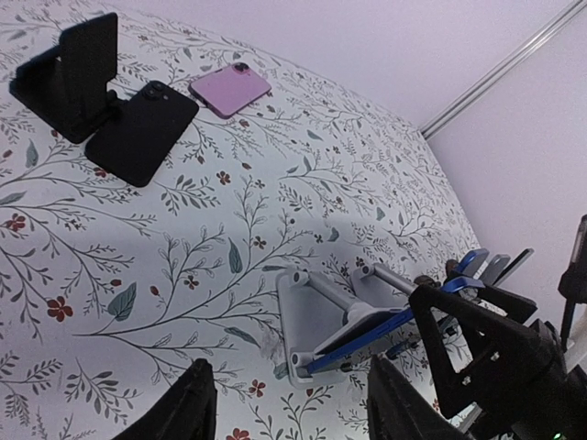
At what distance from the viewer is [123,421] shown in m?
0.158

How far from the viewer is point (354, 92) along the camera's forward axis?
27.85 inches

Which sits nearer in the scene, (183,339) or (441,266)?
(183,339)

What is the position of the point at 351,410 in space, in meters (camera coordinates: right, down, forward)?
(0.061, 0.193, 0.266)

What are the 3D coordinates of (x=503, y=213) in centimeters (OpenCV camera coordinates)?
(58.2, -0.6, 71.8)

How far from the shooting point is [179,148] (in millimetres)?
309

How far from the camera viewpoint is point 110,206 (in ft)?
0.764

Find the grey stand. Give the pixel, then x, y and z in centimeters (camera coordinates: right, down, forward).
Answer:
[312,316], at (2.1, 9.8, 29.3)

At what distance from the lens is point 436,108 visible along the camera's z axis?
32.95 inches

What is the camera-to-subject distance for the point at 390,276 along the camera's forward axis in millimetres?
342

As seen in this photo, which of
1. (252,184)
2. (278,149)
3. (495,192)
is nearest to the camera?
(252,184)

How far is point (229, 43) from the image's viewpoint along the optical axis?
19.20 inches

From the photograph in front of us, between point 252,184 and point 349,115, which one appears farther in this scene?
point 349,115

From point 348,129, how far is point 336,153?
10.7 centimetres

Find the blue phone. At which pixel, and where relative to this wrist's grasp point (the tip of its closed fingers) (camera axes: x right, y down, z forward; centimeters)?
[367,332], offset (5.5, 3.2, 11.7)

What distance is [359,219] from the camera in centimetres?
43.5

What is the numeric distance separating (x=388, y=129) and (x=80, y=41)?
0.668m

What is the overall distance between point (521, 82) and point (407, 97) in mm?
362
